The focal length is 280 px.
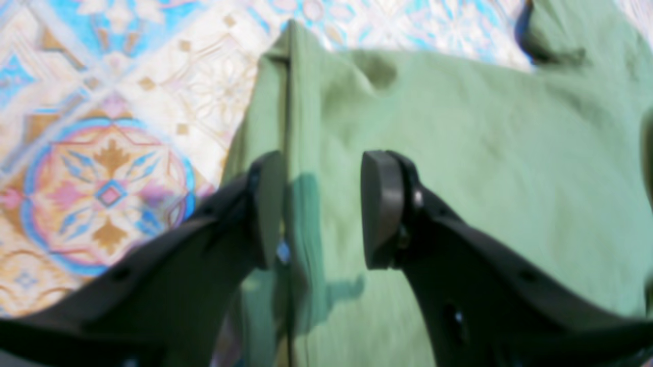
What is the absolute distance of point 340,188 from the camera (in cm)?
16.7

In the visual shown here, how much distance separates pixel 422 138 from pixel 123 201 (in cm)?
19.0

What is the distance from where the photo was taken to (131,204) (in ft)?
0.52

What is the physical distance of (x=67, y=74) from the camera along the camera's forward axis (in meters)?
0.15

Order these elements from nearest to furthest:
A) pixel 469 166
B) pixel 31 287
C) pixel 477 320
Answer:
pixel 477 320 < pixel 31 287 < pixel 469 166

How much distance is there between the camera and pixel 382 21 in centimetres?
20.8

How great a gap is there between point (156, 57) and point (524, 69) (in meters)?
0.28

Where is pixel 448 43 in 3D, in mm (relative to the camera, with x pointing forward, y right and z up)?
(222, 94, 115)

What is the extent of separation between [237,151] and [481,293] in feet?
0.48

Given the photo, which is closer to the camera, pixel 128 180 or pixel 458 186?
pixel 128 180

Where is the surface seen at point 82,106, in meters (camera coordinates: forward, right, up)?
(0.154, -0.140, 0.045)

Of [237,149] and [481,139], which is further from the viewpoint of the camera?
[481,139]

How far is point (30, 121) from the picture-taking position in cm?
14.8

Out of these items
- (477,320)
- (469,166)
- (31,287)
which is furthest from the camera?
(469,166)

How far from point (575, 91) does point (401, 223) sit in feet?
0.83

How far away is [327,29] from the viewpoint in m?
0.20

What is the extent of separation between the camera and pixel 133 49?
0.16m

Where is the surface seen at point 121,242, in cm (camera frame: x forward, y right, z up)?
(15.5, -11.9, -3.2)

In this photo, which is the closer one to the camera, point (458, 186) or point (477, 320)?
point (477, 320)

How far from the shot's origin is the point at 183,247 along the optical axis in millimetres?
67

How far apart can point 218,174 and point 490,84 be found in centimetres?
21.5

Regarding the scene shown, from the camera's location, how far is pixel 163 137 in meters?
0.16

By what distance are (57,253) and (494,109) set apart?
0.30 m
